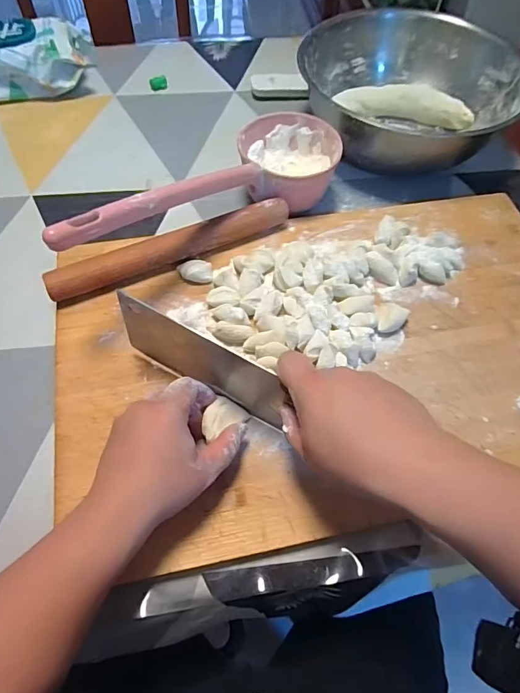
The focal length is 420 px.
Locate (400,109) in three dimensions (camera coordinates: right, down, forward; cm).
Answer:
(21.0, -35.3, 63.5)

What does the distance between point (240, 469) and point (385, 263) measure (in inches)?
10.40

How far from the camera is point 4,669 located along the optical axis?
0.221m

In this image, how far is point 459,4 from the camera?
71.53 inches

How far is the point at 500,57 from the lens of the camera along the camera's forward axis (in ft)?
1.905

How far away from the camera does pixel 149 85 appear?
669 mm

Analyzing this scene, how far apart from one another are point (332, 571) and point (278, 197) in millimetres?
390

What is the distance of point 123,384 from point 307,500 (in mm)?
199

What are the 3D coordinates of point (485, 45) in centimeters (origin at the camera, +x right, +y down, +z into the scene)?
(31.0, -41.4, 59.0)

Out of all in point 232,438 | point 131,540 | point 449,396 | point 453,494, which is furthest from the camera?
point 449,396

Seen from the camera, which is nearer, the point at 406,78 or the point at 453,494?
the point at 453,494

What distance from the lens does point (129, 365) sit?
40.2cm

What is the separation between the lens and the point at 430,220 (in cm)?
51.3

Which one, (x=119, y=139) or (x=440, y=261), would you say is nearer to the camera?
(x=440, y=261)

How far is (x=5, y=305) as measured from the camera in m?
0.469

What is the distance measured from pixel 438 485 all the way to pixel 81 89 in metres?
0.757

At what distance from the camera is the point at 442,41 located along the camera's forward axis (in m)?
0.636

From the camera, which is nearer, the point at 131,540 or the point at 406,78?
the point at 131,540

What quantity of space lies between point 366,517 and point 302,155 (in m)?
0.443

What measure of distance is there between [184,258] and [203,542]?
282mm

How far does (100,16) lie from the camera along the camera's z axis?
1052 millimetres

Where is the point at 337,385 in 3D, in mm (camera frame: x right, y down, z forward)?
(50, 26, 268)

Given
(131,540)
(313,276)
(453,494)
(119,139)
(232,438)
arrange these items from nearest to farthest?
(453,494)
(131,540)
(232,438)
(313,276)
(119,139)
